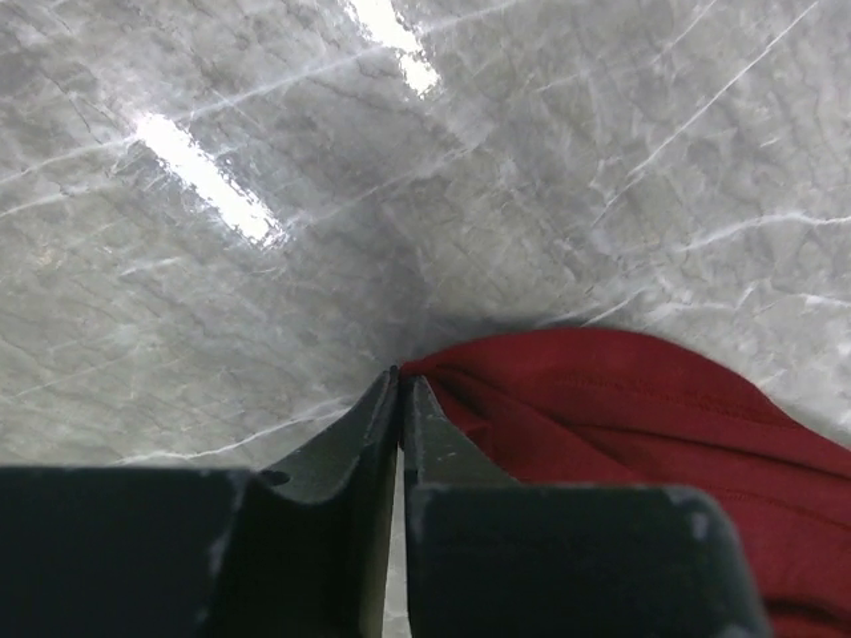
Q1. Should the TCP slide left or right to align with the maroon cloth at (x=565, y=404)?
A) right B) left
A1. A) right

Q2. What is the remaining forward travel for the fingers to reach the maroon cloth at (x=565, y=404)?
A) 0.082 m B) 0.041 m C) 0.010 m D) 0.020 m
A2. D) 0.020 m

